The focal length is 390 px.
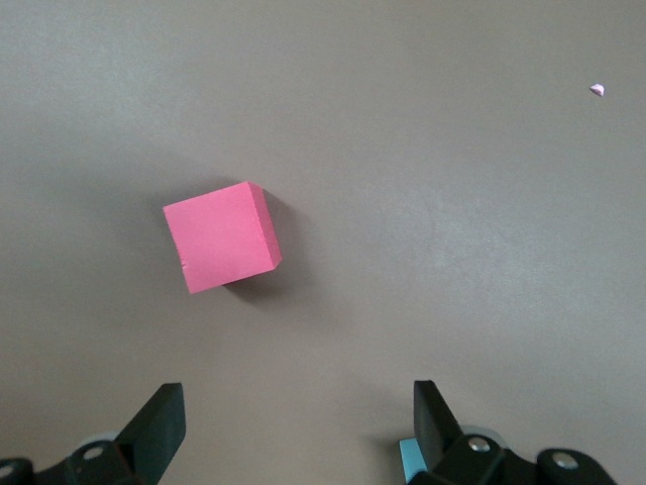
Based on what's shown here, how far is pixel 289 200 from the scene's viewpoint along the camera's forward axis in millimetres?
311

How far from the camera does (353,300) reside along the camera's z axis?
0.318 metres

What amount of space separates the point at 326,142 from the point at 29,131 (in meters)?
0.235

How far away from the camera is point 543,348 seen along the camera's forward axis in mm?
320

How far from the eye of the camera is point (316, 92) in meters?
0.304

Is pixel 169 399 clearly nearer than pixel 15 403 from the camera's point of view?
Yes

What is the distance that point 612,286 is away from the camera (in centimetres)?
31.6

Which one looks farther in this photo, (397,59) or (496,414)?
(496,414)

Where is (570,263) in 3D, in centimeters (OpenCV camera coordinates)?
(20.0, 1.5, 31.5)

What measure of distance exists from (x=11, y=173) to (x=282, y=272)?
23.0 centimetres

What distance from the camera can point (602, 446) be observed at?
32.6 cm

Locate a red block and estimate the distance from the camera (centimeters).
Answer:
(222, 236), 25.3 centimeters

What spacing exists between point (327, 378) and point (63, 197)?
259 millimetres

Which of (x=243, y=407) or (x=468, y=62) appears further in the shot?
(x=243, y=407)

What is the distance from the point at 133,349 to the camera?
320 millimetres

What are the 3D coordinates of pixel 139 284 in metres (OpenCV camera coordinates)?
(-0.151, 0.033, 0.316)

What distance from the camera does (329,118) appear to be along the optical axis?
1.004 feet
